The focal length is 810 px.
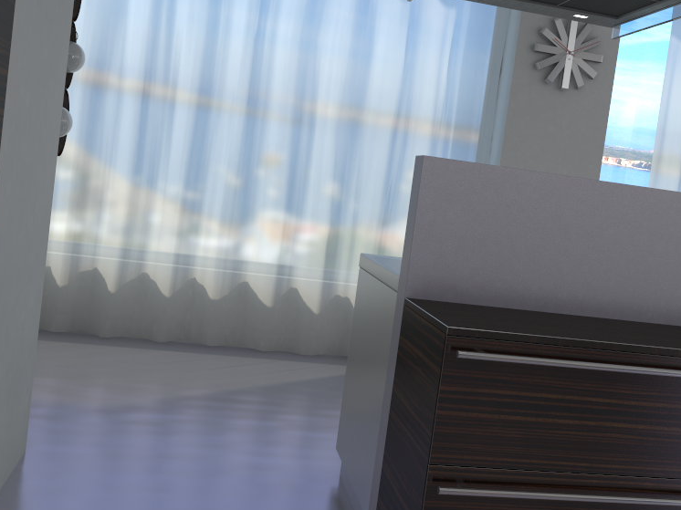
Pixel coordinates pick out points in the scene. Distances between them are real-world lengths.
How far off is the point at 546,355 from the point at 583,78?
12.8ft

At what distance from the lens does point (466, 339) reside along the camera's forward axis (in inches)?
81.5

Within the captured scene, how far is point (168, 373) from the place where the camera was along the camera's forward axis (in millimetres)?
4608

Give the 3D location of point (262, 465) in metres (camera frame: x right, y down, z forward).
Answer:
(-0.32, 0.86, 3.34)

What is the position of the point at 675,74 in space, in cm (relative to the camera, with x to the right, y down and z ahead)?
(244, -131, 574)

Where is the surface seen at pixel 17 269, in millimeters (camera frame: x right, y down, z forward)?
(-1041, 46, 2677)

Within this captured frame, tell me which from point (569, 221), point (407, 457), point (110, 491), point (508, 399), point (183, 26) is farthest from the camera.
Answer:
point (183, 26)

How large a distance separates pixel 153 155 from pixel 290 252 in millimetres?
1078

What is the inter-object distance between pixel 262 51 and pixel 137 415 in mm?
2575

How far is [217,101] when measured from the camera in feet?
17.3

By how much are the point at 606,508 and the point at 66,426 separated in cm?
233

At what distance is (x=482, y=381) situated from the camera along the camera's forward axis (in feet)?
6.85

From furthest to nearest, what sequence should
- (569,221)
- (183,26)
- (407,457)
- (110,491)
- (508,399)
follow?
(183,26) → (110,491) → (569,221) → (407,457) → (508,399)

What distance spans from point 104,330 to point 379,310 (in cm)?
290

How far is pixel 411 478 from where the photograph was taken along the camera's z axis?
223 centimetres

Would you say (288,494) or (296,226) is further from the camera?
(296,226)

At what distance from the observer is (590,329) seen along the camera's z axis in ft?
7.61

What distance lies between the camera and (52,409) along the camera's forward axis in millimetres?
3748

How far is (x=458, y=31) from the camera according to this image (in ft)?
17.9

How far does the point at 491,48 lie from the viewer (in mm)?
5457

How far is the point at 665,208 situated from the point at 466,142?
2.95 meters

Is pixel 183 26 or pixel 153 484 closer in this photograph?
pixel 153 484

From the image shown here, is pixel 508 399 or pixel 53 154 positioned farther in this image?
pixel 53 154
